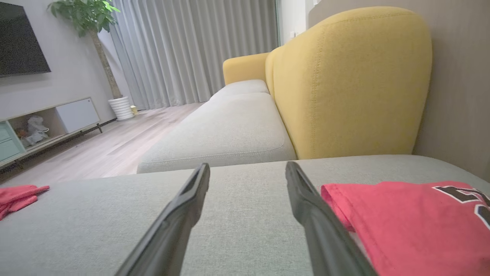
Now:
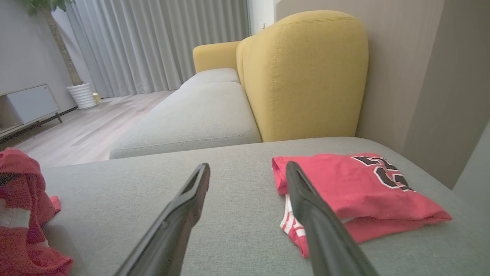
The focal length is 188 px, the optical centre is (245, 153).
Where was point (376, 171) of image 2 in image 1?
[478, 213]
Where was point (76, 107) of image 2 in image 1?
[116, 118]
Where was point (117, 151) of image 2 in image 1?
[145, 164]
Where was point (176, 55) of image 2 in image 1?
[206, 68]
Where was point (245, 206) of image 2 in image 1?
[289, 253]
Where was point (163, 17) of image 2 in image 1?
[196, 33]
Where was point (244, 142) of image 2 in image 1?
[277, 157]
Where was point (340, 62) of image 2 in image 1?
[398, 65]
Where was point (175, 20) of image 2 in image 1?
[207, 36]
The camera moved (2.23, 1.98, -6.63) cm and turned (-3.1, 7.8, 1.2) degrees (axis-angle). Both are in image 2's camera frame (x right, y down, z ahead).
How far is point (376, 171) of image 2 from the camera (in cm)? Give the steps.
Same point in image 1: (478, 213)
Lens distortion: too large to triangulate
Depth by eye: about 29.2 cm
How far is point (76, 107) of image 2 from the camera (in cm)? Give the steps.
Same point in image 1: (116, 118)
Lens distortion: small
Without the rotation = (116, 118) rotated by (3.1, -7.8, -1.2) degrees = (71, 106)
Disparity in x = 71 - 76 = -5 px, too small to triangulate
Depth by eye: about 298.1 cm
